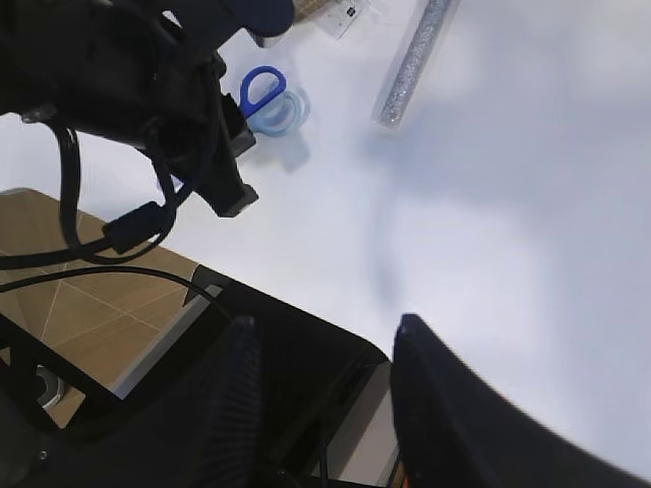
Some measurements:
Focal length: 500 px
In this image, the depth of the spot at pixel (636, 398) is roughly 0.309 meters.
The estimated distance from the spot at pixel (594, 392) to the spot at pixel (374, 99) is 0.238 meters.
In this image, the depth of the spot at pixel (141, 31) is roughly 0.199 meters.
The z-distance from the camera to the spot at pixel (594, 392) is 0.315 meters.
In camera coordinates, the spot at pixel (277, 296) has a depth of 0.369 meters.
